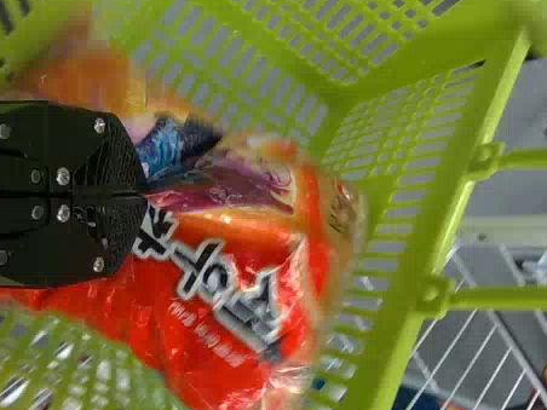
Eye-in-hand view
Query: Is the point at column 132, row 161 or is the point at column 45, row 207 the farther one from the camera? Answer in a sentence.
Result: Between the point at column 132, row 161 and the point at column 45, row 207, the greater distance from the camera belongs to the point at column 132, row 161.
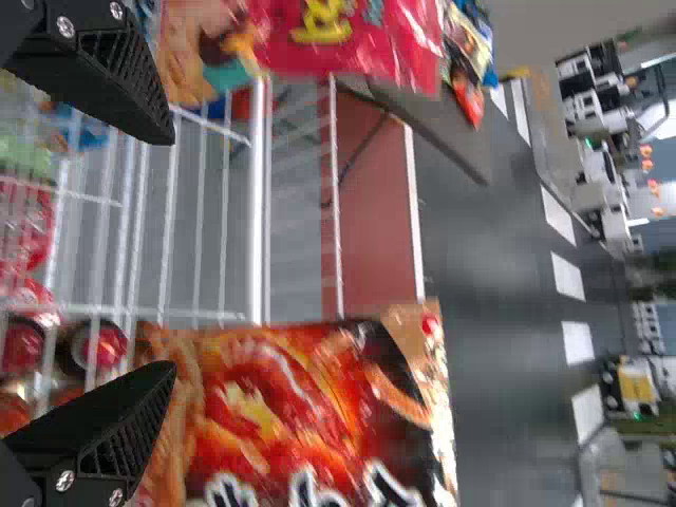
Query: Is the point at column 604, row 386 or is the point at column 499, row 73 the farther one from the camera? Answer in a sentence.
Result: Between the point at column 604, row 386 and the point at column 499, row 73, the greater distance from the camera belongs to the point at column 604, row 386.
